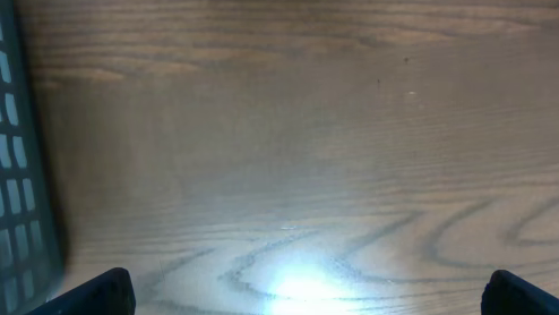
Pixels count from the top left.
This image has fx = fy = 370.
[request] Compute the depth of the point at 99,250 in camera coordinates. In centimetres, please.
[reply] 37.6
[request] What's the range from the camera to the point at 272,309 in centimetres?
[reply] 37.9
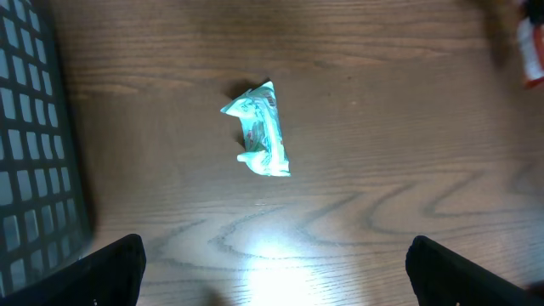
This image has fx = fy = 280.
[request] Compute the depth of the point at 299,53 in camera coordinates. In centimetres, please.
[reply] 38.4
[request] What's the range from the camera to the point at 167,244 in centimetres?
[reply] 36.8
